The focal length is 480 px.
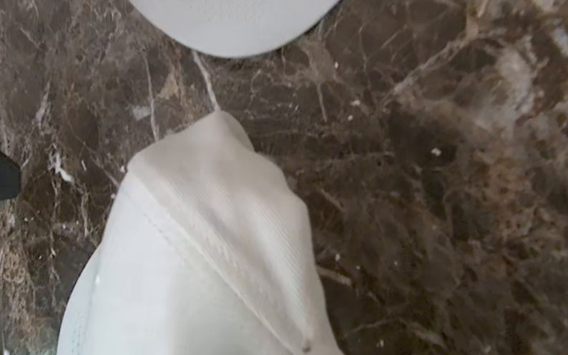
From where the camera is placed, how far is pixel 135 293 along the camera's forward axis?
0.419 ft

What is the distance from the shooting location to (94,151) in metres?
0.29

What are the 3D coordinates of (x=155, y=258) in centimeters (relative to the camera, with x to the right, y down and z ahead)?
(-3.5, 2.0, 12.7)

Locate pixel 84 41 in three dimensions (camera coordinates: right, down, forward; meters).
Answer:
(-0.135, -0.086, 0.306)

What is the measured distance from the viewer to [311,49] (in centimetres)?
23.3

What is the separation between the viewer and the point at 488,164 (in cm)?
19.4

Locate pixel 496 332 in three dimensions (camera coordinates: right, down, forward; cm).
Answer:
(7.5, 5.1, 18.5)

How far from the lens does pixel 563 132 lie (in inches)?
7.28

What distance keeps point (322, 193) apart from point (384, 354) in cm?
6.6

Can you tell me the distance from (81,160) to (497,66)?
233 millimetres

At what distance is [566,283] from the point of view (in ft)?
0.59

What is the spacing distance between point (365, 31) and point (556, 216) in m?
0.10

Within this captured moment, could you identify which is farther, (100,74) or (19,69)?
(19,69)

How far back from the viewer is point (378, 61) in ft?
0.71

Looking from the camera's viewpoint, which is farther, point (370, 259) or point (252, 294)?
point (370, 259)

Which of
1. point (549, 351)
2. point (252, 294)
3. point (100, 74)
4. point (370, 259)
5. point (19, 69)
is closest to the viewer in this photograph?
point (252, 294)

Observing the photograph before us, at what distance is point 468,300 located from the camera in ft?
0.62

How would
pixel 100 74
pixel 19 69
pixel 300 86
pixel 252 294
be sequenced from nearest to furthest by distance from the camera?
pixel 252 294 < pixel 300 86 < pixel 100 74 < pixel 19 69

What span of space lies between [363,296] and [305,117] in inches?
3.12

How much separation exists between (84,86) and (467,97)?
228mm

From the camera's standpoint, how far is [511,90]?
19.4 cm

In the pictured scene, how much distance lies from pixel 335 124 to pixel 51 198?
19.3cm

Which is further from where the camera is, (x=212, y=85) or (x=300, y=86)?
(x=212, y=85)
